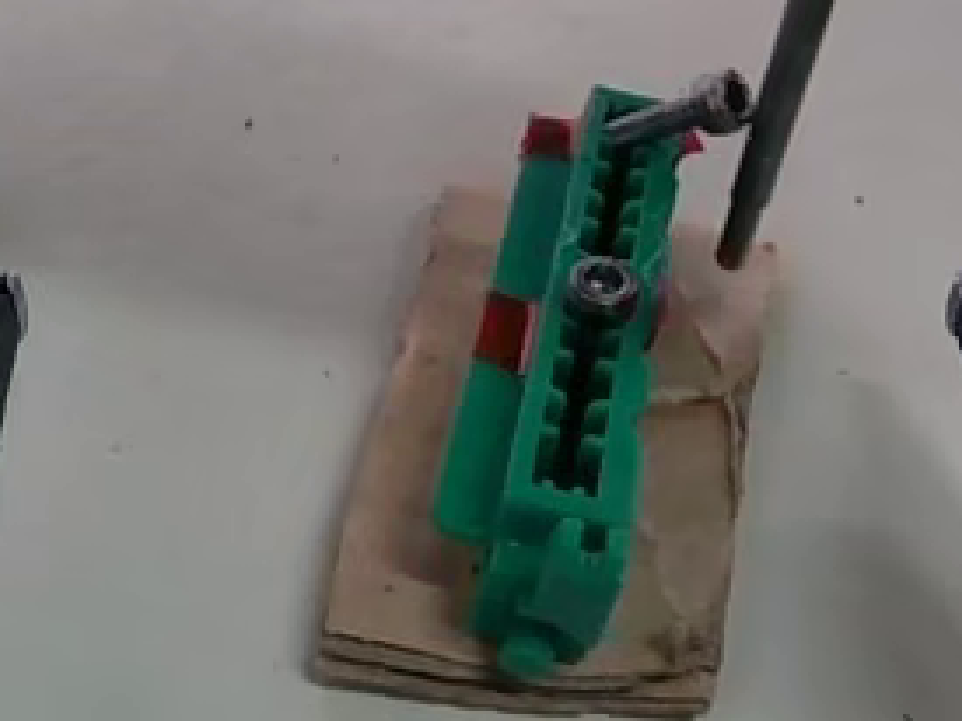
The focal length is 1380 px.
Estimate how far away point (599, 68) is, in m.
0.14
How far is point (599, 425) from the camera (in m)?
0.10
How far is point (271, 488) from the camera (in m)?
0.10
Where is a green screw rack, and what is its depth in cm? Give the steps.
Location: (543, 446)
Endpoints: (470, 370), (643, 393)
Apparent size = √((643 − 470)² + (393 − 370)²) = 175 px
True size ≈ 1.3 cm
Distance = focal length × true size ÷ apparent size = 1380 × 1.3 ÷ 175 = 10.3 cm
